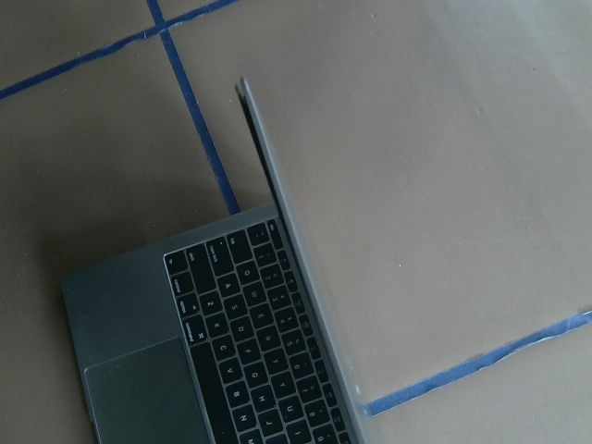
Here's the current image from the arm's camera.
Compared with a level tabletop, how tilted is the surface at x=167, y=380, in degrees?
2°.
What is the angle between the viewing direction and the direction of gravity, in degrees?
12°.
